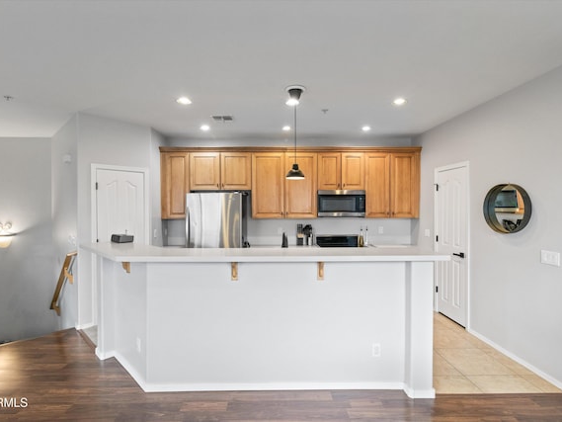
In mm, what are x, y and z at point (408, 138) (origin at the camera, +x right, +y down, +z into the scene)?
(2188, -1240, 5654)

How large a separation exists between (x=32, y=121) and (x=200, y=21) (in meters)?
3.71

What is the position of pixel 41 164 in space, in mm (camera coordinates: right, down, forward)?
(-4027, -781, 5368)

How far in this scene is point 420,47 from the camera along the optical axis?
246 centimetres

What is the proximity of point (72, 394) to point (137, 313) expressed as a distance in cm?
76

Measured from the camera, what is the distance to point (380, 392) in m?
2.65

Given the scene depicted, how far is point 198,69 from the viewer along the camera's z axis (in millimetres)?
2808

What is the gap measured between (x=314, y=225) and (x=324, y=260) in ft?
10.4

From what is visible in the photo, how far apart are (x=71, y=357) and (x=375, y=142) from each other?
17.0ft

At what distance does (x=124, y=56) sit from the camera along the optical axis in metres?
2.55

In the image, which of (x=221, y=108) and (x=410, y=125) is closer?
(x=221, y=108)

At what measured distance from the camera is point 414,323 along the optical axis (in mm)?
2609

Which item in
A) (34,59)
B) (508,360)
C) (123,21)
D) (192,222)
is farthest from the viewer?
(192,222)

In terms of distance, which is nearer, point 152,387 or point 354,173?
point 152,387

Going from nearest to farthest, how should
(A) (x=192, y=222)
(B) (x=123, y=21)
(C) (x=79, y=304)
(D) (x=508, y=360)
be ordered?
(B) (x=123, y=21)
(D) (x=508, y=360)
(C) (x=79, y=304)
(A) (x=192, y=222)

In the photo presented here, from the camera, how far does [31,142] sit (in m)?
5.34

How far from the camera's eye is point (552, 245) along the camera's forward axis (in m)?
2.89

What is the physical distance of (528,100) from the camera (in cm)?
318

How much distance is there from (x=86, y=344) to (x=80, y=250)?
1.18 meters

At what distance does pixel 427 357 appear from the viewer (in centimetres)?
261

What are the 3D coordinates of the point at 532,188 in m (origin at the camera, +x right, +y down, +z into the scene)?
(2.36, -0.21, 3.11)

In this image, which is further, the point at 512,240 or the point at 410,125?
the point at 410,125

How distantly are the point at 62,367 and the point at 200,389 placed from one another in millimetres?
1469
